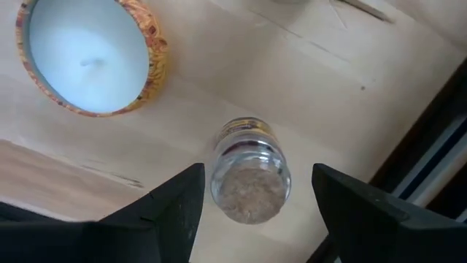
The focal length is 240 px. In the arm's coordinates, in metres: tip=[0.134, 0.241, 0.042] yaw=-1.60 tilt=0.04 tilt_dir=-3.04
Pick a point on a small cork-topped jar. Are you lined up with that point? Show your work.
Small cork-topped jar: pixel (250, 181)
Where the gripper would land: (260, 172)
Offset right in the image ~ -0.004 m
Offset up in the image ~ 0.001 m
Image right, in the arm's axes = (cos(yaw), sin(yaw)) = (cos(-1.60), sin(-1.60)) = (-0.029, -1.000)
Image up, in the arm's axes = (-sin(yaw), cos(yaw)) = (1.000, -0.029)
Move = offset right * image right + offset up * image up = -0.004 * (-0.029, -1.000) + 0.001 * (1.000, -0.029) = (0.001, 0.004) m
Goal = tip + move = (0.134, 0.241) + (0.001, 0.004) = (0.135, 0.245) m
Length of the move = sqrt(0.001**2 + 0.004**2) = 0.004 m
Lined up (within 0.02 m)? 0.004 < 0.02, so yes
